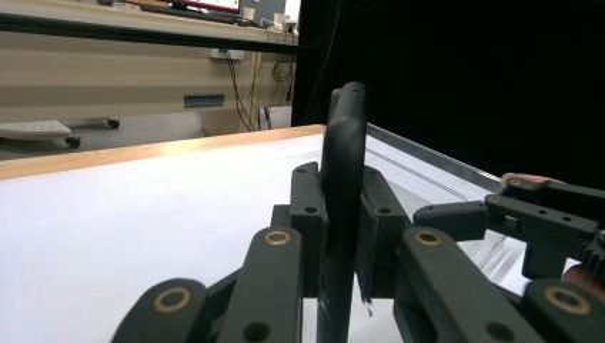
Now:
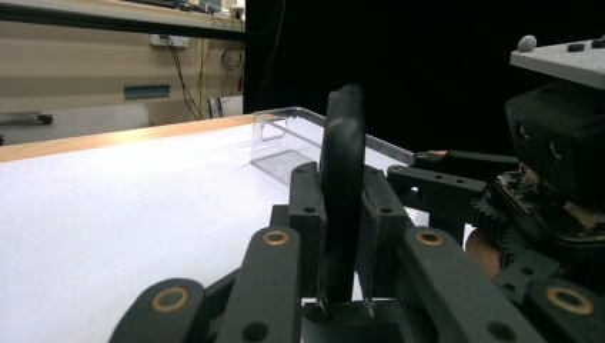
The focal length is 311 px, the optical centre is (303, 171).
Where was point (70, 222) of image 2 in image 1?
[171, 219]
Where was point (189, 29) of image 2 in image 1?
[247, 43]
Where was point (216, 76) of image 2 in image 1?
[267, 87]
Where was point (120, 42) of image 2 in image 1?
[184, 55]
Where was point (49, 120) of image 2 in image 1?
[116, 125]
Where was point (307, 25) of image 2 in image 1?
[358, 38]
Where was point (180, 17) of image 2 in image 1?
[237, 32]
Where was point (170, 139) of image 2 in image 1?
[242, 148]
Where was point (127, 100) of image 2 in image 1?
[186, 108]
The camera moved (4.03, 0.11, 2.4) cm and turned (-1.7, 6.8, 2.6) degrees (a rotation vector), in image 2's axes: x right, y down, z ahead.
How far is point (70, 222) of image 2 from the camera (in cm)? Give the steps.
Same point in image 1: (171, 219)
Lens distortion: small
Without the rotation = (171, 219) rotated by (1.7, -6.8, -2.6) degrees = (128, 219)
Disparity in x = 128 - 70 = 58 px
Pixels from centre = 128 - 303 = -175 px
Depth = (focal length * move right - pixels from centre * move ahead) / disparity = (311 * 4.03 - (-175) * 2.4) / 58 = (1253.33 - (-420)) / 58 = 1673.33 / 58 = 28.9 cm
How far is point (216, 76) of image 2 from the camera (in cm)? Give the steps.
Same point in image 1: (267, 87)
Lens distortion: small
Without the rotation = (267, 87) rotated by (1.7, -6.8, -2.6) degrees = (224, 78)
Disparity in x = 224 - 216 = 8 px, too small to triangulate
Estimated depth ~ 167.1 cm
